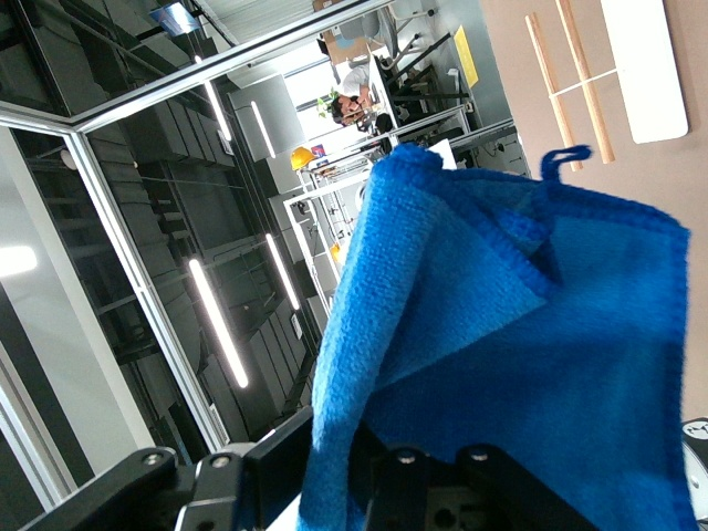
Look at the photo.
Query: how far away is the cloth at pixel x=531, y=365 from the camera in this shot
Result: ~15.2 cm
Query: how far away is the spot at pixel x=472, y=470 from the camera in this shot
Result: ~10.0 cm
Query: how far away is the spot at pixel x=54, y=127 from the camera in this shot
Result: ~113.4 cm
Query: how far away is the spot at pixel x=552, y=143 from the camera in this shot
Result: ~100.5 cm
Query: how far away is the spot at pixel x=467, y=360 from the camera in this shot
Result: ~15.0 cm
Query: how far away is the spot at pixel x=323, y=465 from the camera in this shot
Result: ~11.9 cm
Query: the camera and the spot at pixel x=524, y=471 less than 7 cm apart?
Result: No
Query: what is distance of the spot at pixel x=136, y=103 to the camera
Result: ~117.2 cm
